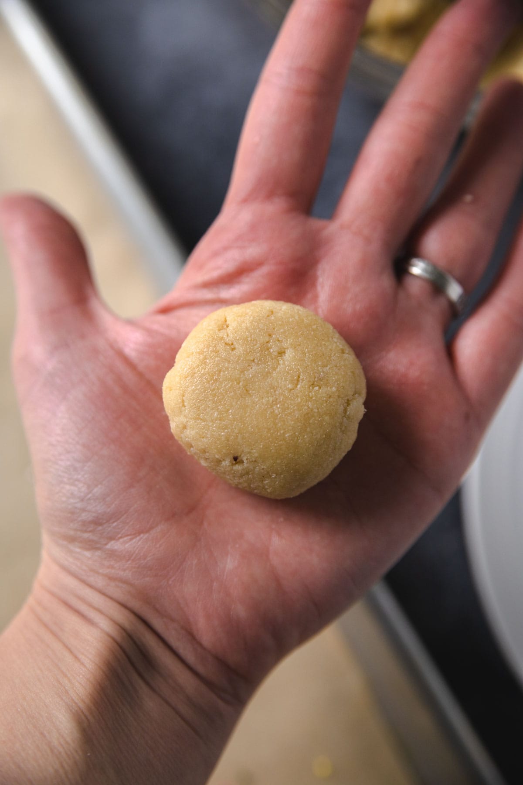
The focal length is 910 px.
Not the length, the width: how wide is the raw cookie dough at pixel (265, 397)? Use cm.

3.9 cm.

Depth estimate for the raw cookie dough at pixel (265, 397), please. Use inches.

7.1 in.

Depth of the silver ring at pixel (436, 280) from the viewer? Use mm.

215 mm.

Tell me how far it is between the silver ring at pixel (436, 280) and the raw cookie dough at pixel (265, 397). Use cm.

6.0 cm.

